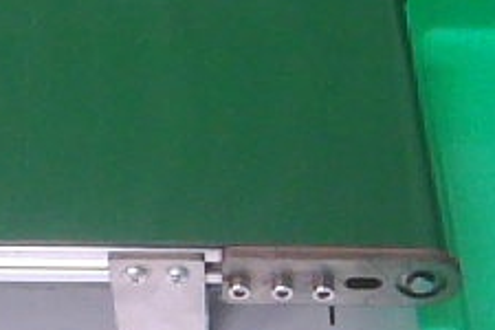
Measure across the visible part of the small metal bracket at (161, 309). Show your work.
Physical size ≈ 3.2 cm
Edge pixels: (115, 309), (205, 309)
Apparent size = 205 − 115 = 90 px
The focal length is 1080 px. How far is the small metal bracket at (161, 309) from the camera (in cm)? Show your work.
Depth = focal length × physical size / apparent size = 1080 × 3.2 / 90 = 38.4 cm
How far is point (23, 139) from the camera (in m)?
0.411
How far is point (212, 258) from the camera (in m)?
0.372
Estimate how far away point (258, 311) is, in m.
0.432
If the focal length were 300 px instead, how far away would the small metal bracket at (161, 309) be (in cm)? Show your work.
Depth = focal length × physical size / apparent size = 300 × 3.2 / 90 = 10.7 cm
